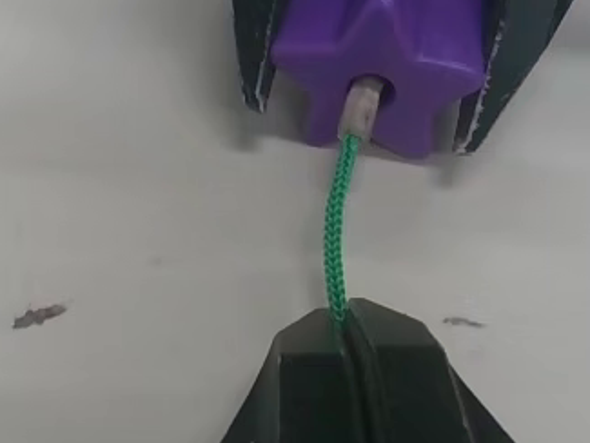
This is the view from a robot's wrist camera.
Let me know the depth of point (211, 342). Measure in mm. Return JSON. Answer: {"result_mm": 110}
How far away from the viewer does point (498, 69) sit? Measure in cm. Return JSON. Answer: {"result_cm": 11.6}
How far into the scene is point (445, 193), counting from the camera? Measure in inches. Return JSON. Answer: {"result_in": 5.2}
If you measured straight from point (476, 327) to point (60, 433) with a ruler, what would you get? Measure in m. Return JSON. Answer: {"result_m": 0.065}
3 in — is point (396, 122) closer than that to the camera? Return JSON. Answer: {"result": false}
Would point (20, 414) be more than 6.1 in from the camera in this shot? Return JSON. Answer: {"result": false}
